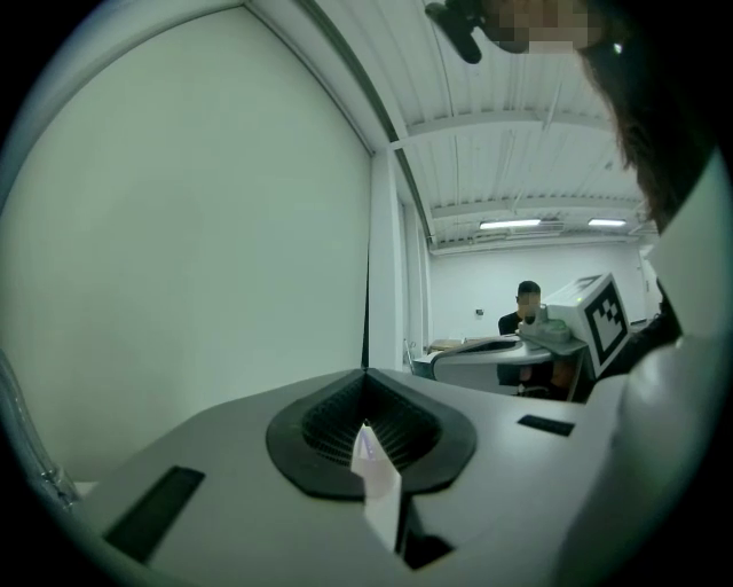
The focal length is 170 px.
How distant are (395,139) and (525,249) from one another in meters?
4.254

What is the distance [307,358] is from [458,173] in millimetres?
2760

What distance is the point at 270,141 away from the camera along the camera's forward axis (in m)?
0.476

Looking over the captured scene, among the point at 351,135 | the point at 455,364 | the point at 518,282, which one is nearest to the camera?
the point at 455,364

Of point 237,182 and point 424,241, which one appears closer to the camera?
point 237,182

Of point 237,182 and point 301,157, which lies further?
point 301,157

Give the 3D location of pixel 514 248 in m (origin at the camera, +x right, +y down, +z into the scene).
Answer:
(3.763, -1.070, 3.505)

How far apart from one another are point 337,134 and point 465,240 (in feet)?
13.591

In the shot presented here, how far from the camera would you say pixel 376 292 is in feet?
3.970

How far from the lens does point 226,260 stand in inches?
15.24

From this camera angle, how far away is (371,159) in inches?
54.46

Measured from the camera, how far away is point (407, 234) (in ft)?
7.305

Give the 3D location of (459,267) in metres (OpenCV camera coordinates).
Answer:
(2.391, -0.582, 4.060)

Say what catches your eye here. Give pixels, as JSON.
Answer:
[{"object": "bare wall", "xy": [195, 229]}]

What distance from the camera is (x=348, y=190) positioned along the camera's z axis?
1.020 metres

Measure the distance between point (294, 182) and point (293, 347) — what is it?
0.658 m

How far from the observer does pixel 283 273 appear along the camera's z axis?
578mm

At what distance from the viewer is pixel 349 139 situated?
1051 mm
